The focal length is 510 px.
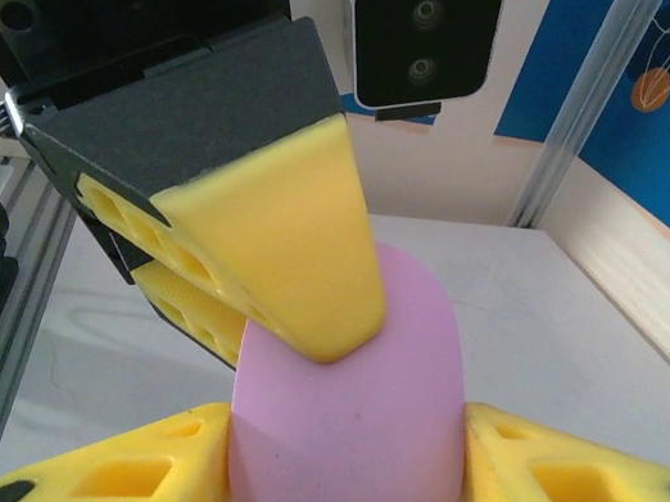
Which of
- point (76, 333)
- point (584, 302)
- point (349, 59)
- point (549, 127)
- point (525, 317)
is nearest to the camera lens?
point (349, 59)

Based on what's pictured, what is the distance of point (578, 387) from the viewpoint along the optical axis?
0.547 m

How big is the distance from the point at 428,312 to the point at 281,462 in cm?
3.5

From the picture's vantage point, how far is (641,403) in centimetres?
54.9

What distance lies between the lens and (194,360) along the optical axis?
45.6 cm

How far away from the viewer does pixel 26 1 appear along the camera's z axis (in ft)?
0.331

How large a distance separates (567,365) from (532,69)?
0.428 metres

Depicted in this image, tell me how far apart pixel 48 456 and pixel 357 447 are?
0.366m

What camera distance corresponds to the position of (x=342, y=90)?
158mm

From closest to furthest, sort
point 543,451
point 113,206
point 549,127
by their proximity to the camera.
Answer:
point 543,451
point 113,206
point 549,127

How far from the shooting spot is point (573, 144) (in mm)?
800

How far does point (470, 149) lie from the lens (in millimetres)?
795

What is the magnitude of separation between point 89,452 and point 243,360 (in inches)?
1.02

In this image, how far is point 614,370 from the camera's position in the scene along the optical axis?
0.584m

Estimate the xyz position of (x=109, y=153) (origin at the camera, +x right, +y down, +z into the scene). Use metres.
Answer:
(-0.038, -0.016, 0.085)

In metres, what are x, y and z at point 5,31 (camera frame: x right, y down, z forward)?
(-0.067, -0.045, 0.103)

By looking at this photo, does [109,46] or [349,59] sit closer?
[109,46]

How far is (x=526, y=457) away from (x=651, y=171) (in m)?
0.747

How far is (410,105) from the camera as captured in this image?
16.1 centimetres

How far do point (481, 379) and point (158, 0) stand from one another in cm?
49.4

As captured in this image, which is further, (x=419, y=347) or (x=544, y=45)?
(x=544, y=45)

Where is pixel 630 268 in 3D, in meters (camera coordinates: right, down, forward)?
(0.417, 0.025, 0.701)

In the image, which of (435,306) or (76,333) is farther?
(76,333)
